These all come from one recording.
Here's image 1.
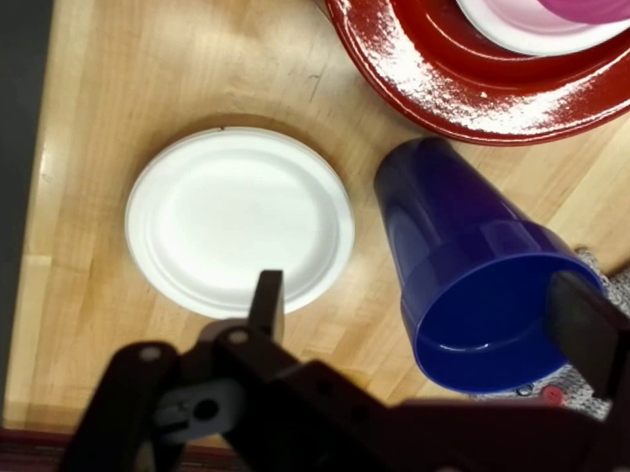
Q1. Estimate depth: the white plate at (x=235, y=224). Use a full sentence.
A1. The camera sees the white plate at (x=235, y=224) at a depth of 337 millimeters.

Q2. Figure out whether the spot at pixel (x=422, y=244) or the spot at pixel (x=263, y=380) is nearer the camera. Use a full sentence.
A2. Of the spot at pixel (x=263, y=380) and the spot at pixel (x=422, y=244), the shallower in depth is the spot at pixel (x=263, y=380).

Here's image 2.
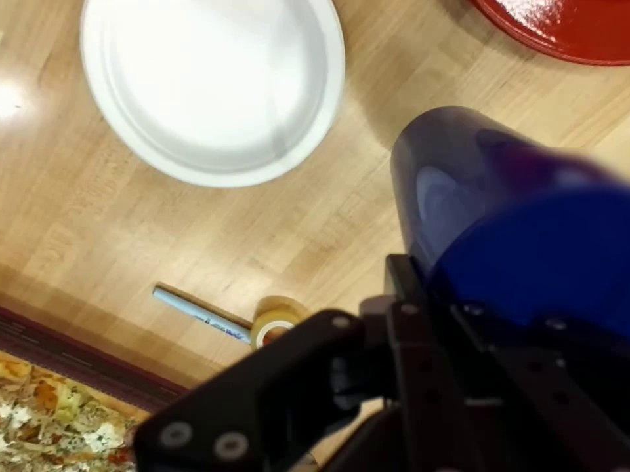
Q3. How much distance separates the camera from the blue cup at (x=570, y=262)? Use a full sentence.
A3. The blue cup at (x=570, y=262) has a depth from the camera of 186 millimeters.

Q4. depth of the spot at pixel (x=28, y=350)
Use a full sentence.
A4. The spot at pixel (x=28, y=350) lies at roughly 377 millimeters from the camera.

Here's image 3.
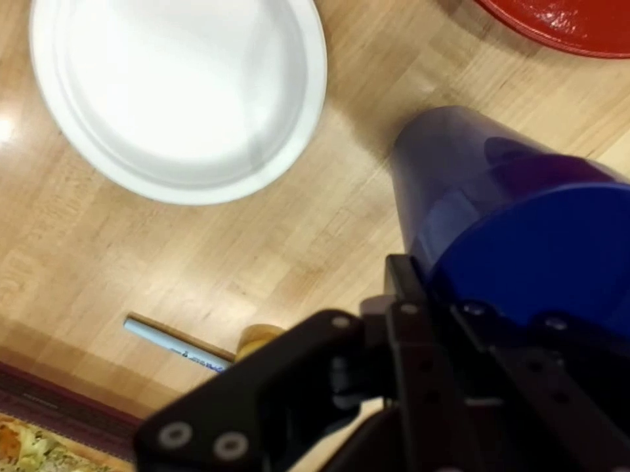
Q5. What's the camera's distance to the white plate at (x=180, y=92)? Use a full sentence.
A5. The depth of the white plate at (x=180, y=92) is 273 millimeters.

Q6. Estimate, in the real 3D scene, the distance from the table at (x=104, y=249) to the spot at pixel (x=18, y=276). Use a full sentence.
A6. The vector from the table at (x=104, y=249) to the spot at pixel (x=18, y=276) has a length of 66 millimeters.

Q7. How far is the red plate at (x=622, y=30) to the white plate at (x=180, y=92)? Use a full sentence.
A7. The white plate at (x=180, y=92) lies at a distance from the red plate at (x=622, y=30) of about 239 millimeters.

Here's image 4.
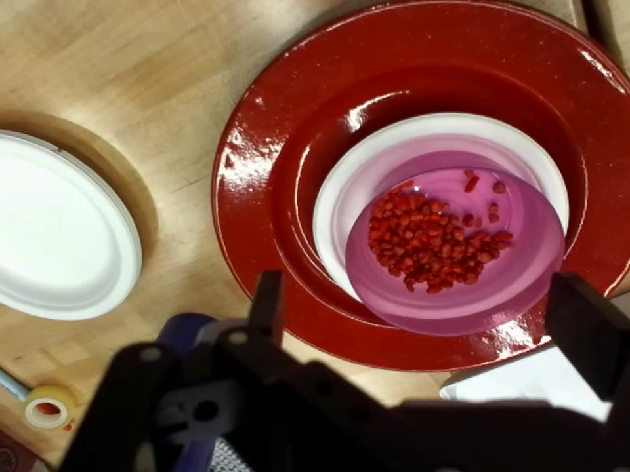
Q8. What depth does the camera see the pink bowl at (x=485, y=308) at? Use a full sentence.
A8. The distance between the lens and the pink bowl at (x=485, y=308) is 307 millimeters.

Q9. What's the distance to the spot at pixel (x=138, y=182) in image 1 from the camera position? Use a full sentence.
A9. The depth of the spot at pixel (x=138, y=182) in image 1 is 304 millimeters.

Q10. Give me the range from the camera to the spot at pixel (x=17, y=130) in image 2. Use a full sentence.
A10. From the lens, the spot at pixel (x=17, y=130) in image 2 is about 328 millimeters away.

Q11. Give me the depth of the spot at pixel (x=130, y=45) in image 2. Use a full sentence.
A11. The distance between the lens and the spot at pixel (x=130, y=45) in image 2 is 288 millimeters.

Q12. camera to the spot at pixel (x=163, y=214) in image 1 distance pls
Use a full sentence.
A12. From the lens, the spot at pixel (x=163, y=214) in image 1 is about 326 millimeters away.

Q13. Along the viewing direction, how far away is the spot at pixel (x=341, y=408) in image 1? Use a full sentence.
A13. The range from the camera to the spot at pixel (x=341, y=408) in image 1 is 84 millimeters.

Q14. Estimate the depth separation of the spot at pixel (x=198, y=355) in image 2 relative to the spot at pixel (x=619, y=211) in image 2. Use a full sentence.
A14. The additional distance from the camera to the spot at pixel (x=198, y=355) in image 2, beyond the spot at pixel (x=619, y=211) in image 2, is 259 millimeters.

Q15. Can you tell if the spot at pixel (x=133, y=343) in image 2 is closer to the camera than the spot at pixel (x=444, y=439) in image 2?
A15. No.

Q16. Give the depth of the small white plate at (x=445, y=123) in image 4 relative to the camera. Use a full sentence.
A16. The camera's distance to the small white plate at (x=445, y=123) in image 4 comes out to 257 millimeters.

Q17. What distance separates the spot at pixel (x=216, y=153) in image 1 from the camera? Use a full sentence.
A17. Seen from the camera, the spot at pixel (x=216, y=153) in image 1 lies at a depth of 302 millimeters.

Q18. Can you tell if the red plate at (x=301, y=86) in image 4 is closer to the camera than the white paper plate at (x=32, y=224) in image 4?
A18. Yes.

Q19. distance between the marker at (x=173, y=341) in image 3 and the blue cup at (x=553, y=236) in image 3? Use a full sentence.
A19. Measured point to point, the marker at (x=173, y=341) in image 3 and the blue cup at (x=553, y=236) in image 3 are 272 millimeters apart.

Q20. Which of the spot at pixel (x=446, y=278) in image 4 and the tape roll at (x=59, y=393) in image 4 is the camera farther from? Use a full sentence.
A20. Of the spot at pixel (x=446, y=278) in image 4 and the tape roll at (x=59, y=393) in image 4, the more remote from the camera is the tape roll at (x=59, y=393) in image 4.

